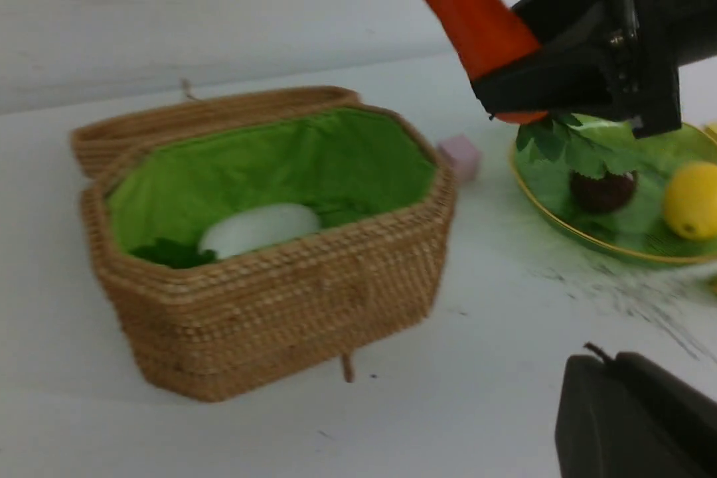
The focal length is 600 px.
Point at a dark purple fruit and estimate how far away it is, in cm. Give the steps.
Location: (602, 194)
Endpoints: (603, 176), (604, 213)
Size in the image = √((604 − 603)² + (213 − 176)²) = 37 px
Real size ≈ 3.8 cm
Depth = focal length × real size ÷ size in the image = 600 × 3.8 ÷ 37 = 61.6 cm
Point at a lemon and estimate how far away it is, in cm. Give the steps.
Location: (702, 190)
Endpoints: (696, 240), (707, 162)
Size in the image = √((707 − 696)² + (240 − 162)²) = 79 px
Real size ≈ 7.8 cm
Depth = focal length × real size ÷ size in the image = 600 × 7.8 ÷ 79 = 59.2 cm
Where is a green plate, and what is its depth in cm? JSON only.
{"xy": [629, 234], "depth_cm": 58.0}
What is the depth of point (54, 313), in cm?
48.7
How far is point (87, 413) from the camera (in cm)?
42.7
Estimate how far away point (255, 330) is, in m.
0.395
